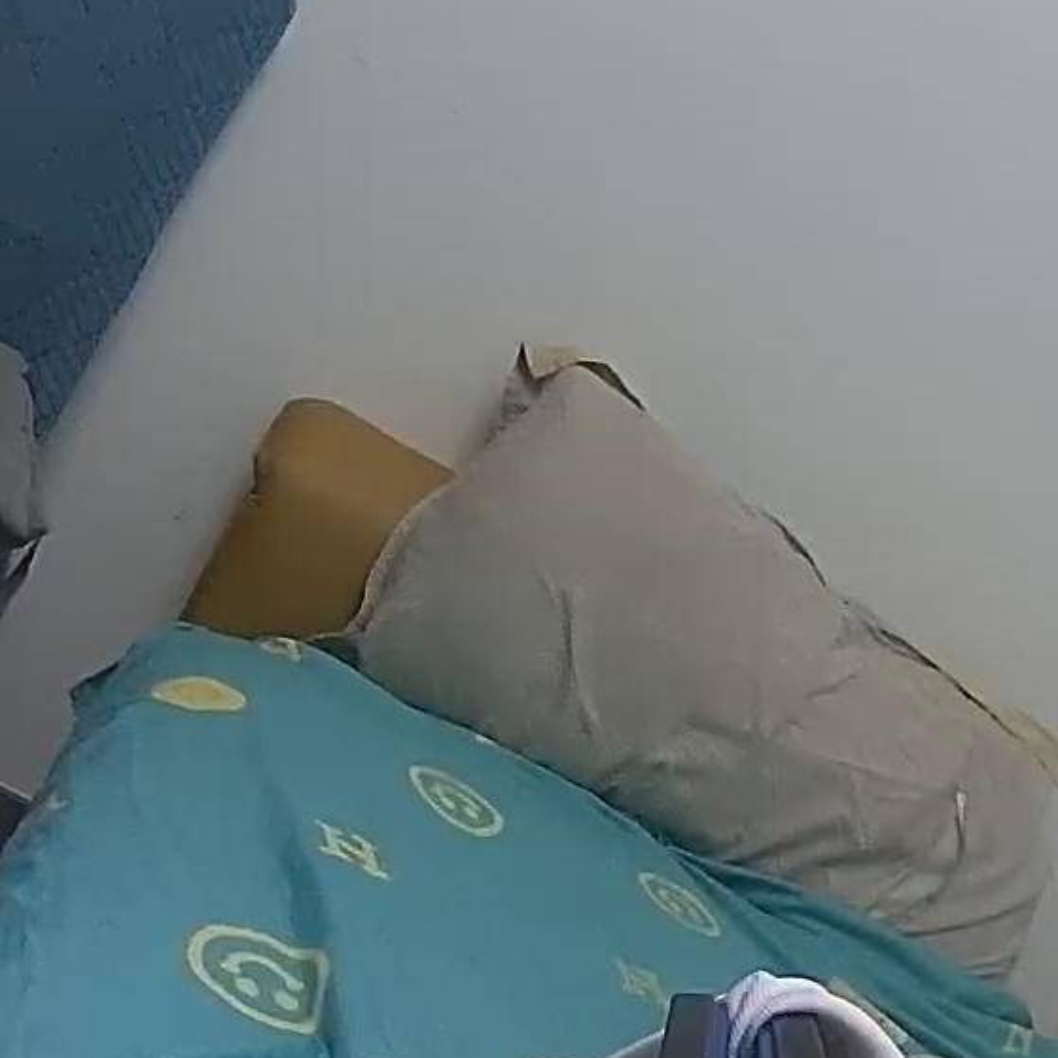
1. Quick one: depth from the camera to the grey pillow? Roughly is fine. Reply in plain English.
I'd estimate 119 cm.
